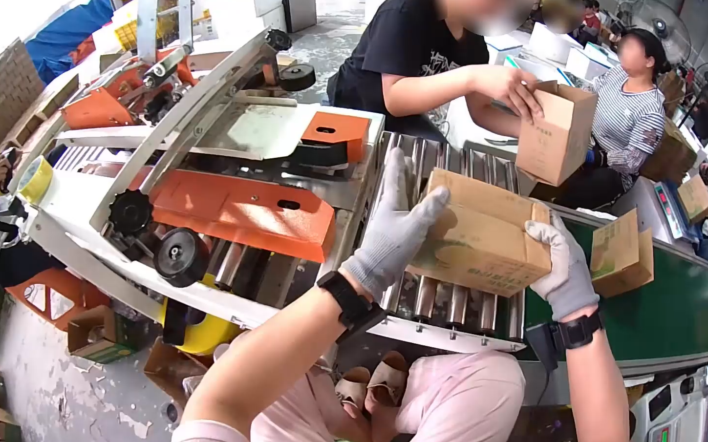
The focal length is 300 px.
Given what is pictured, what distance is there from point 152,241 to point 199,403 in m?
0.24

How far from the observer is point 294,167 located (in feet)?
2.05

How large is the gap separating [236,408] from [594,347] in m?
0.39

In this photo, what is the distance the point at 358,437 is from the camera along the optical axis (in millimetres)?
583

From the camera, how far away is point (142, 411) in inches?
29.40

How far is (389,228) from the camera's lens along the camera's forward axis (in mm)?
311

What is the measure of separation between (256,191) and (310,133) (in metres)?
0.15

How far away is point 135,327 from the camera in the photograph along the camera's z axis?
889mm

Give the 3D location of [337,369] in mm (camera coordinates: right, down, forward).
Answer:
(-49, 453, 840)

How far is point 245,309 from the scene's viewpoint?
444 millimetres

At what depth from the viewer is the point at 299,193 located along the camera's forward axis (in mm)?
467

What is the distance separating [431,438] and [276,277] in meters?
0.43

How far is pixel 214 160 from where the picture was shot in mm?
592

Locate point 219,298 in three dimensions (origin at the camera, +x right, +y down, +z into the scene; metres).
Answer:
(-0.220, 0.123, 0.443)

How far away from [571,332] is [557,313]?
34 mm

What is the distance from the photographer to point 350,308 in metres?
0.30

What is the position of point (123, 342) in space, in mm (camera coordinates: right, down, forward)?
(-865, 426, 806)
